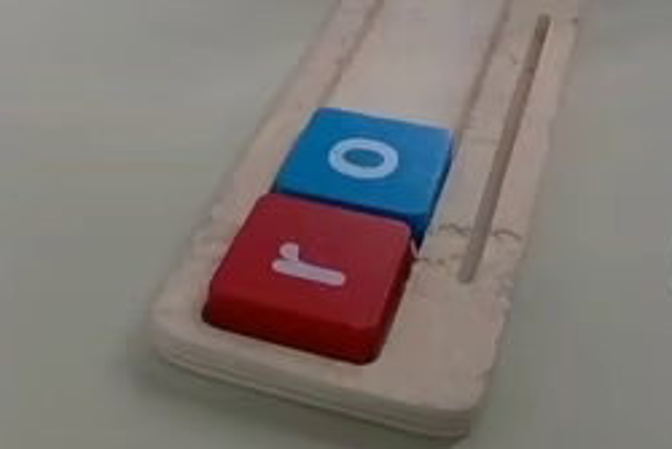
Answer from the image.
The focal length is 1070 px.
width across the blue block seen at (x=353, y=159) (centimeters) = 3.2
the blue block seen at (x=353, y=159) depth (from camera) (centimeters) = 21.8
